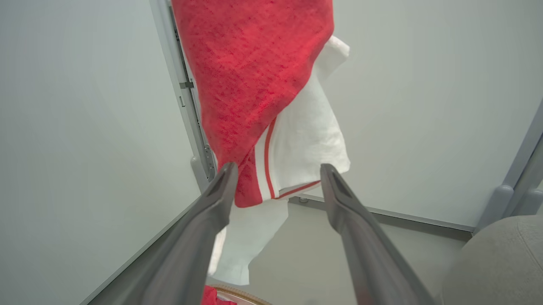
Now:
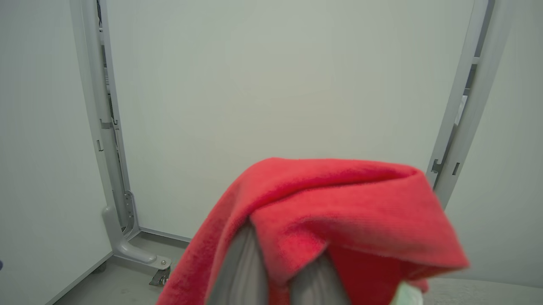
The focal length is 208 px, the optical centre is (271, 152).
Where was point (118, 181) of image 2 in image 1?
[198, 136]
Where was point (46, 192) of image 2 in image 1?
[148, 142]
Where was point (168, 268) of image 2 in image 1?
hidden
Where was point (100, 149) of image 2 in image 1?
[182, 105]
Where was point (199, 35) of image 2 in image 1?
out of view
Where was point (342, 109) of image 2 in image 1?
[433, 30]
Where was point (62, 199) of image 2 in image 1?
[160, 148]
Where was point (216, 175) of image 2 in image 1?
hidden
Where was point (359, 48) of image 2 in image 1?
out of view
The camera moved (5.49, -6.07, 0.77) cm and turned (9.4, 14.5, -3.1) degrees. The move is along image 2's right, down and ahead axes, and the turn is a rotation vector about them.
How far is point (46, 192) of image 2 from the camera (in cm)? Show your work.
Same point in image 1: (148, 142)
Lens distortion: too large to triangulate
Depth by eye: about 47.9 cm
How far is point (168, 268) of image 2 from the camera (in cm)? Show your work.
Same point in image 1: hidden, so can't triangulate
Depth by eye: about 67.1 cm
